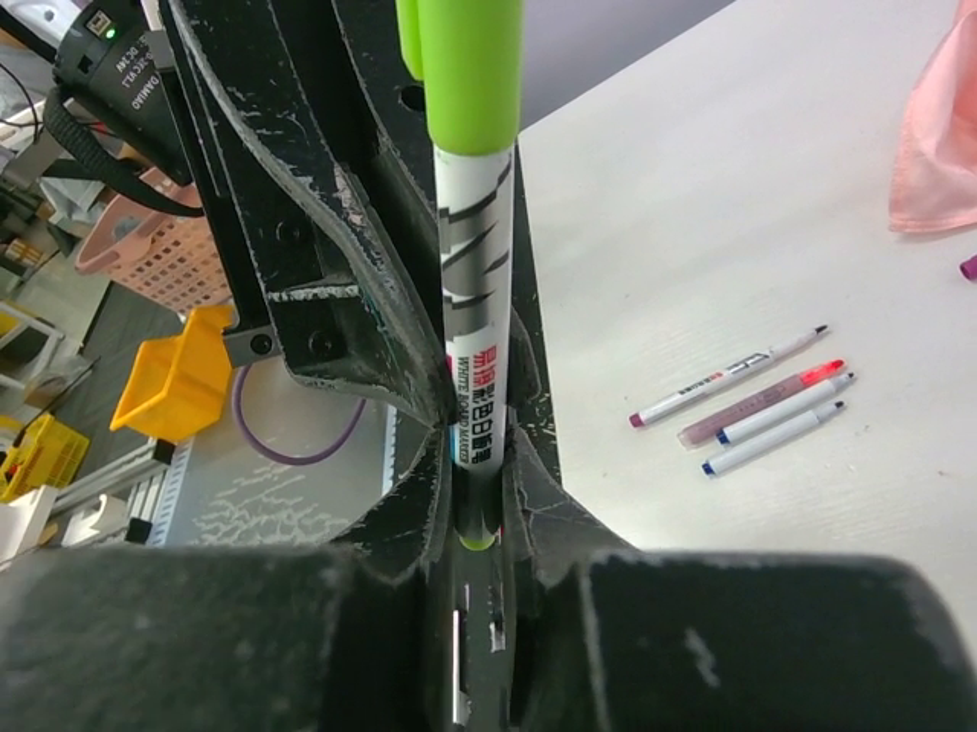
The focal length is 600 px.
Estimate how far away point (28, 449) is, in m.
2.858
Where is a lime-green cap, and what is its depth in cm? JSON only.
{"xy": [460, 44], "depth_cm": 6.1}
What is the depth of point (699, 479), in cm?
37.0
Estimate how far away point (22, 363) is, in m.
4.042
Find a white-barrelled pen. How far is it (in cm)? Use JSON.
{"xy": [768, 441], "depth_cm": 35.3}
